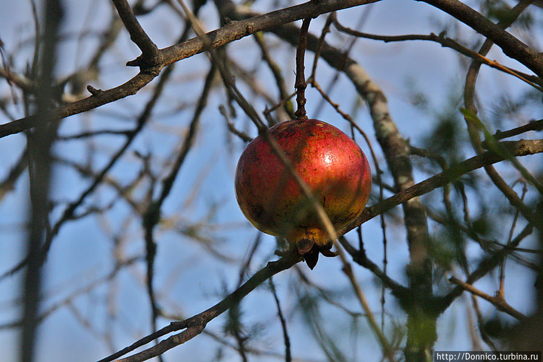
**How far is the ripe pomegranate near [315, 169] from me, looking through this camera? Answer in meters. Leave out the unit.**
0.505

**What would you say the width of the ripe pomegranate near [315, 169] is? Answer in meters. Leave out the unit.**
0.083

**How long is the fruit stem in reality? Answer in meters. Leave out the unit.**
0.066

